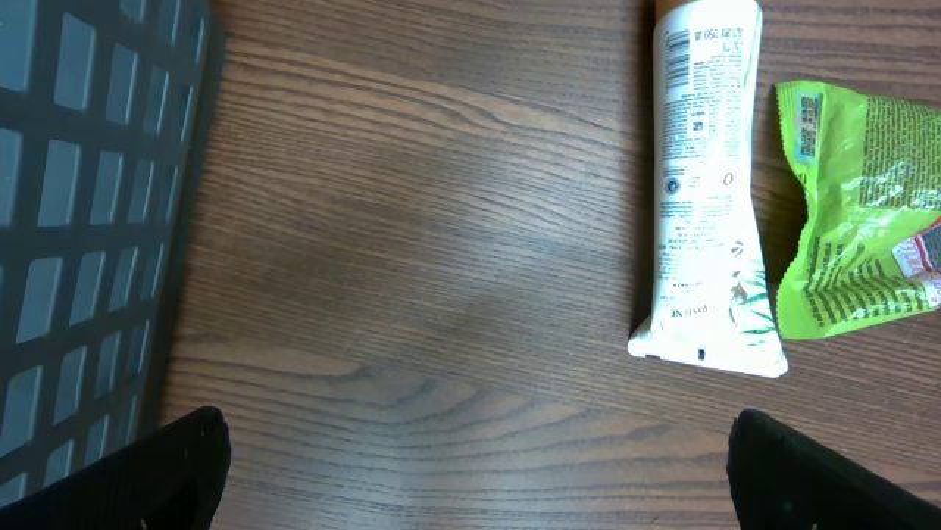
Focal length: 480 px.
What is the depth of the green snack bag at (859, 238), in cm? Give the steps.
Real span ≈ 12.5 cm
Endpoints: (858, 93), (860, 327)
Span in the image = √((860 − 858)² + (327 − 93)²) = 234 px
Depth = focal length × real span ÷ span in the image = 480 × 12.5 ÷ 234 = 25.6 cm
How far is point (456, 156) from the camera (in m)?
0.268
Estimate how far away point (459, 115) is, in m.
0.266
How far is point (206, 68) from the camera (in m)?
0.241
